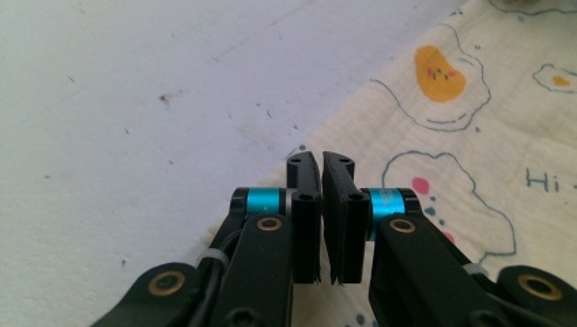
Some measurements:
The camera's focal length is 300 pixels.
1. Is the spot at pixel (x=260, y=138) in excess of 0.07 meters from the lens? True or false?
True.
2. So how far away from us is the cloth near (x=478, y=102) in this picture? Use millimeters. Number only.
167
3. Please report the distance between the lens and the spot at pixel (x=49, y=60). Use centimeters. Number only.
18
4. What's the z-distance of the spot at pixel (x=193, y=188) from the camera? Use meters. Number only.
0.13
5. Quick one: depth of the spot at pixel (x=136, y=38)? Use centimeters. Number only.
19
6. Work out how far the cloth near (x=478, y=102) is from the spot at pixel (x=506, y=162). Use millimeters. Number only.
40
